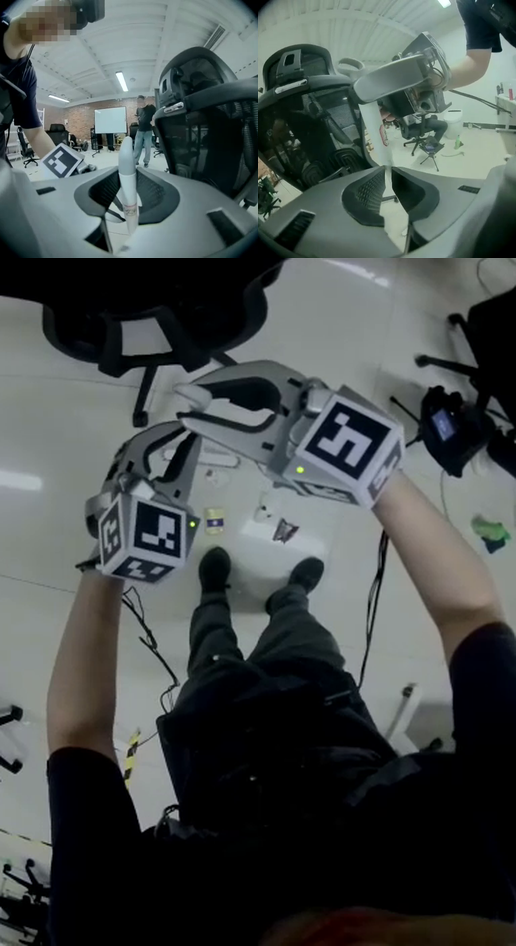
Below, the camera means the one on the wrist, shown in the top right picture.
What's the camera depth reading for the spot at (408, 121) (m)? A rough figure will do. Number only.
1.2

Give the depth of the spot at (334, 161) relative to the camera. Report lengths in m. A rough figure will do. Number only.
0.3

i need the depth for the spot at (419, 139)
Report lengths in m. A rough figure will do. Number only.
1.5

